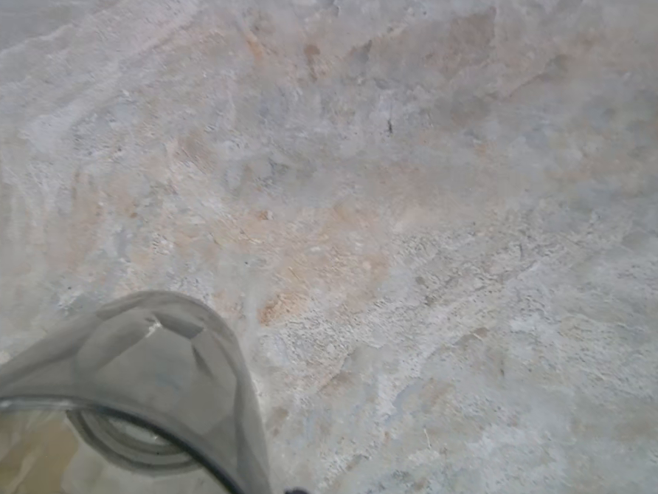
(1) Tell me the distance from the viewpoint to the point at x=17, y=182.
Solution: about 34.8 centimetres
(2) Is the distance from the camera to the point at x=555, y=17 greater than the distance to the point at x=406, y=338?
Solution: yes
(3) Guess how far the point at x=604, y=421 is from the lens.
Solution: about 31.0 centimetres
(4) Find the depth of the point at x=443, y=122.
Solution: about 35.5 centimetres
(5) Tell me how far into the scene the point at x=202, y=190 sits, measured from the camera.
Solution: about 34.5 centimetres
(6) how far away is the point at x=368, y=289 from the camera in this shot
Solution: about 32.9 centimetres
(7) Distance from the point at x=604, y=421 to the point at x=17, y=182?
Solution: about 41.7 centimetres
